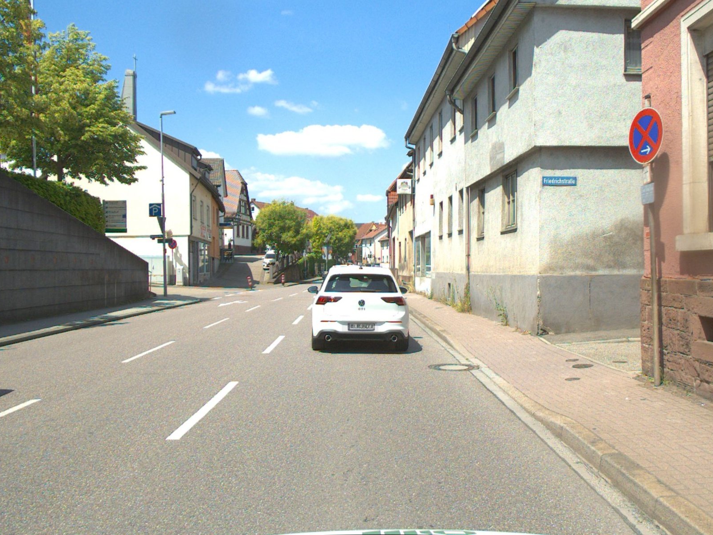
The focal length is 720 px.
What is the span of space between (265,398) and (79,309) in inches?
678

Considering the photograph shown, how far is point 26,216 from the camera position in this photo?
19.8 meters

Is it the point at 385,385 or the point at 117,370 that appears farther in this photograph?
the point at 117,370

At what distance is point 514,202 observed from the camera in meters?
15.7

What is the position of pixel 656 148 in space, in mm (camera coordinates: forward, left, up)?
(7879, -3331, 1258)

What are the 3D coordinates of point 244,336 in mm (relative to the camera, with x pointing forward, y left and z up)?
(15024, 2312, -1373)

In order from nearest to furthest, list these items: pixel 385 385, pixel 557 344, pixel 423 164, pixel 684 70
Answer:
pixel 684 70, pixel 385 385, pixel 557 344, pixel 423 164

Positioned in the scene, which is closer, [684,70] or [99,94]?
[684,70]

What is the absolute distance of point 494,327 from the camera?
50.2 feet

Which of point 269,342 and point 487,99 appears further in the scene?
point 487,99

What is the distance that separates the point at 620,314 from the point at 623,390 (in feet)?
18.6

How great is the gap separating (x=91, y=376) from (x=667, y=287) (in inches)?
289

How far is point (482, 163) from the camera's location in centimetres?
1762

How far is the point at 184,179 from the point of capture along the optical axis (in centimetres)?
4711

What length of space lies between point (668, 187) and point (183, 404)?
5.80m

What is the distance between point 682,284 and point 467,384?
9.83 ft

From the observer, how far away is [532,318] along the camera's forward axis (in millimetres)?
13575

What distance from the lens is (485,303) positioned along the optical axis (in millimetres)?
17983

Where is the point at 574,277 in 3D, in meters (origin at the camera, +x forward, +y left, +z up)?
(13.13, -4.01, -0.17)

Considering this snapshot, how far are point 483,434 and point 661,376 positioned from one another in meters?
2.65

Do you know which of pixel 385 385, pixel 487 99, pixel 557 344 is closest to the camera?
pixel 385 385

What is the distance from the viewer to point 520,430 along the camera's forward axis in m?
6.73

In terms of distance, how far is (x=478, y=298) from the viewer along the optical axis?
18.8 m
